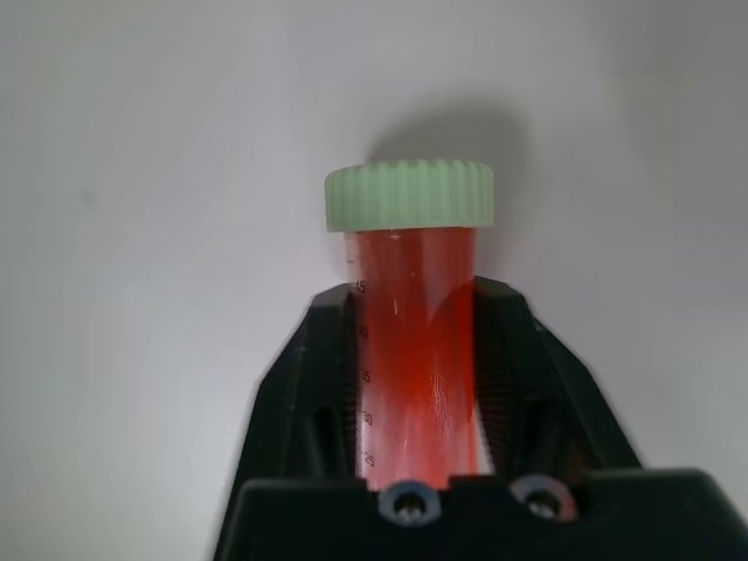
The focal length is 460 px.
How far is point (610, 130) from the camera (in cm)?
10.4
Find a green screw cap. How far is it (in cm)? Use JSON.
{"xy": [409, 193], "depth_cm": 8.2}
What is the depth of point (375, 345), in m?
0.09
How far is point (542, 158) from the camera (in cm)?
10.5
